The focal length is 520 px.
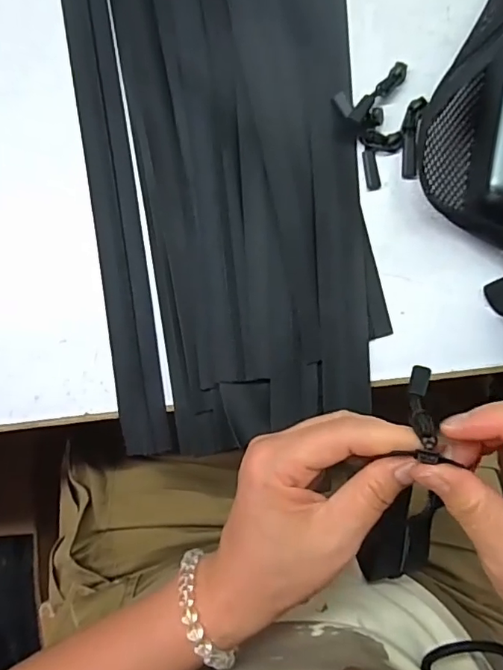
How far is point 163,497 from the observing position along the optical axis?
17.07 inches

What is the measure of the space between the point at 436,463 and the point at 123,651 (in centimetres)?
19.1

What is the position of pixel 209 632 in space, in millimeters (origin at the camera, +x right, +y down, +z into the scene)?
(-21, 150, 254)

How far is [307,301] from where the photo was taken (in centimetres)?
32.9

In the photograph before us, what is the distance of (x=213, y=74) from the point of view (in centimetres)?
33.7

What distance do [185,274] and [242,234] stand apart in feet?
0.146

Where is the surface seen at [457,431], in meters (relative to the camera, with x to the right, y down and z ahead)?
(0.089, 0.043, 0.223)

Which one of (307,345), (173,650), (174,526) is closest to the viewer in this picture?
(173,650)

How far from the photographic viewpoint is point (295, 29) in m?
0.342

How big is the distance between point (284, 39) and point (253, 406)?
23.5 centimetres

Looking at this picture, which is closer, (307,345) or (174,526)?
(307,345)

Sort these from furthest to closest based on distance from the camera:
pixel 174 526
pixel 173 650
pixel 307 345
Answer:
pixel 174 526, pixel 307 345, pixel 173 650

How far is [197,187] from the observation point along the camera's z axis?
1.095 ft

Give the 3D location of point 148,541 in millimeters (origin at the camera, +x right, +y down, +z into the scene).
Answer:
(-86, 174, 424)

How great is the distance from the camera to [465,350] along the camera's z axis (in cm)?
33.6

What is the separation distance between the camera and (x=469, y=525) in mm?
228

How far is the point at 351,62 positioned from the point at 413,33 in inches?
1.80

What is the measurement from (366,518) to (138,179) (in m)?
0.248

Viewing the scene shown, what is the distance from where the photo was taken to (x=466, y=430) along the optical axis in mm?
222

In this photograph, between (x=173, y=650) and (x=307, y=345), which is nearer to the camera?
(x=173, y=650)

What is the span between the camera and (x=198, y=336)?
1.077ft

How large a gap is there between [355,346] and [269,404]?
67mm
